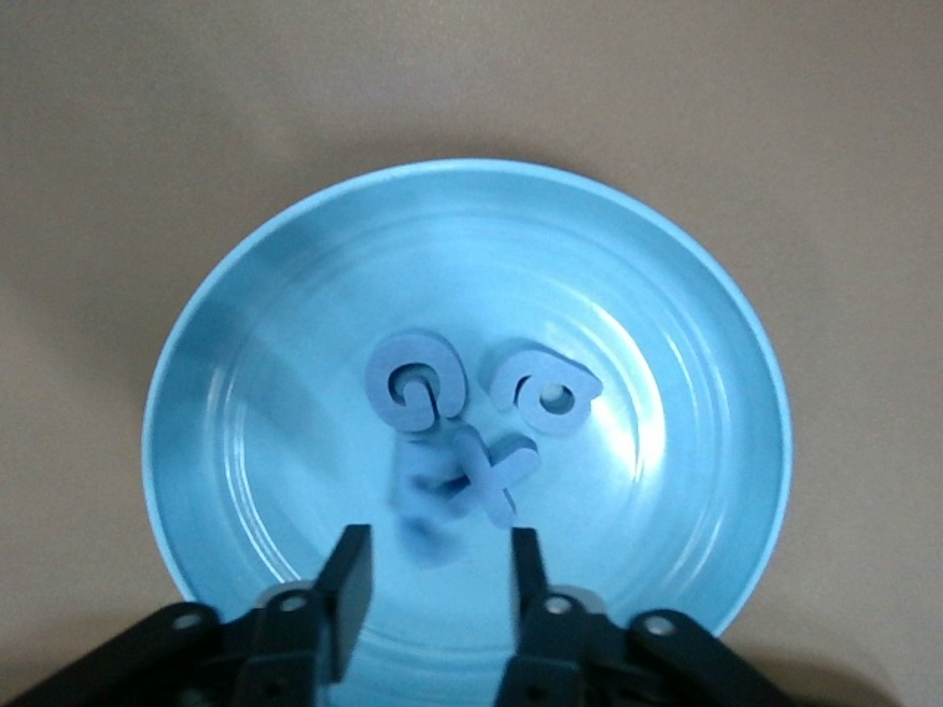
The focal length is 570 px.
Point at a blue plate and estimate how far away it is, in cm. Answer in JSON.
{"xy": [656, 504], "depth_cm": 19.6}
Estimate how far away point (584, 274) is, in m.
0.172
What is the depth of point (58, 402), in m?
0.192
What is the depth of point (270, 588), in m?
0.199
